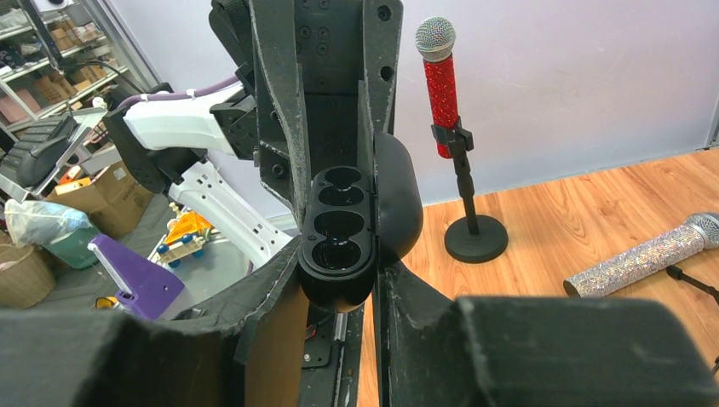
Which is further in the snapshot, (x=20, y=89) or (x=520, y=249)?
(x=20, y=89)

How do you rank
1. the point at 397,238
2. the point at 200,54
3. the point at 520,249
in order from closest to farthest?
the point at 397,238 → the point at 520,249 → the point at 200,54

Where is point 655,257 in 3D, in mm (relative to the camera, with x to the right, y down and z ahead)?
(402, 73, 496)

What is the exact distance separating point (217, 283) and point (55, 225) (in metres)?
2.46

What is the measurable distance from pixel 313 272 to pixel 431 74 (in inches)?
17.88

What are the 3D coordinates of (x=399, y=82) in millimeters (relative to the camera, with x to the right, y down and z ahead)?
(76, -228, 684)

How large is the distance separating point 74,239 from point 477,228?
2.92 meters

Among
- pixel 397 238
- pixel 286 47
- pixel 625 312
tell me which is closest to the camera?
pixel 625 312

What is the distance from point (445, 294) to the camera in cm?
59.9

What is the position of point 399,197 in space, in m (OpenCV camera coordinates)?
(0.013, -0.002, 0.117)

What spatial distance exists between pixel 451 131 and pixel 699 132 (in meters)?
0.54

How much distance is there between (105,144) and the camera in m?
0.66

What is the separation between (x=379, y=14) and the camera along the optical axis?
0.618ft

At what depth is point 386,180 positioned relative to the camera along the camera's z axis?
121mm

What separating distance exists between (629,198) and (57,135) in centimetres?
99.6

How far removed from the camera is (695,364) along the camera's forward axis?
0.103 ft

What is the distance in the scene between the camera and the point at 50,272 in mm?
2618

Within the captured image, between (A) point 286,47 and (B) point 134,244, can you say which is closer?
(A) point 286,47

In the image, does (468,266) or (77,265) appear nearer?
(468,266)

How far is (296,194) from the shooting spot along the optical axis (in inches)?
6.49

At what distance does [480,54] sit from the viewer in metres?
0.64

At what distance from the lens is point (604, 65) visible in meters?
0.64

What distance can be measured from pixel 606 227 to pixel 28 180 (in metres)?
0.94
